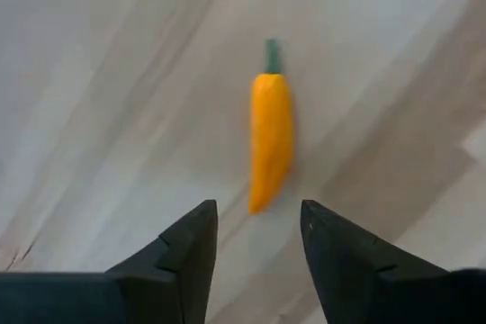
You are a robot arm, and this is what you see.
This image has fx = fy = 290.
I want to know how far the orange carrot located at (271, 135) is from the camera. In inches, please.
4.3 in.
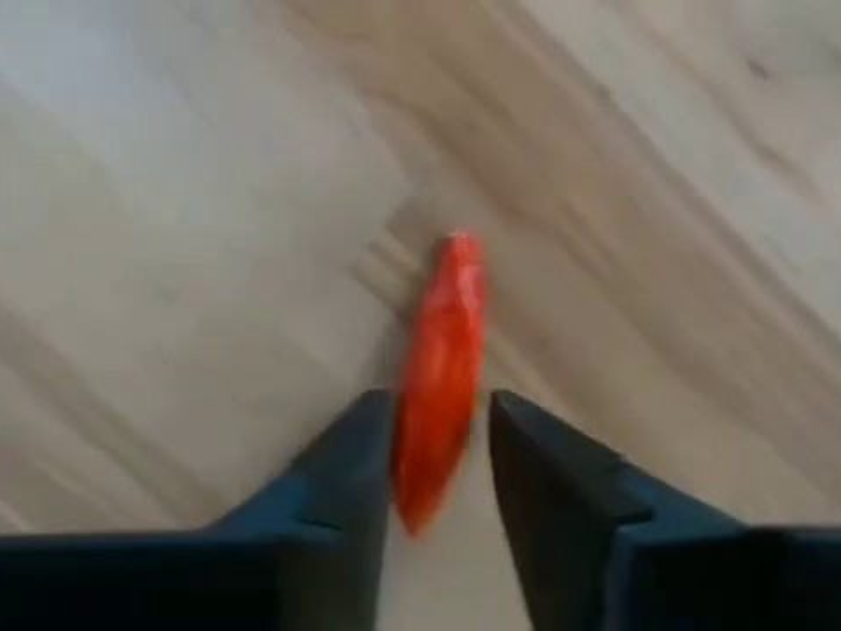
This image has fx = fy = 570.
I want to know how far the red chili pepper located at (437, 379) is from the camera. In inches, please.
4.0 in.
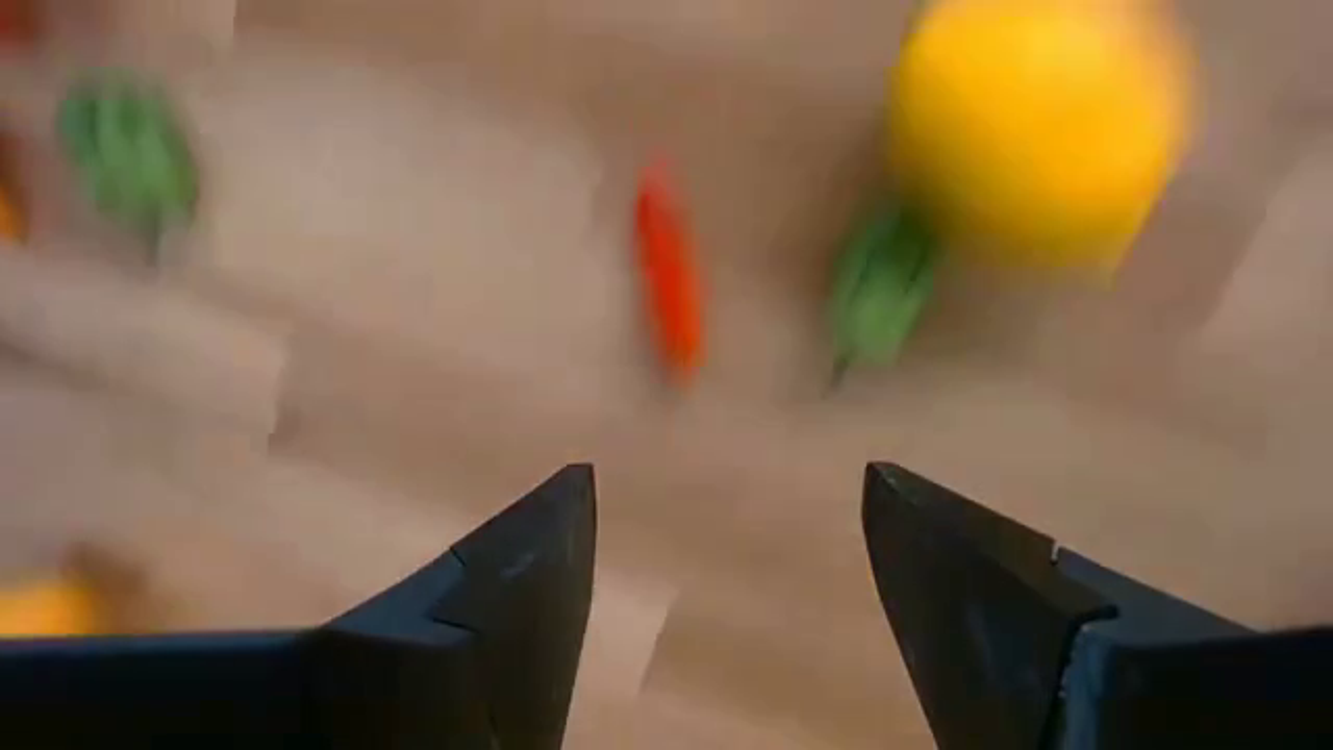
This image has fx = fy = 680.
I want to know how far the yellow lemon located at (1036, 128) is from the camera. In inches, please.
5.2 in.
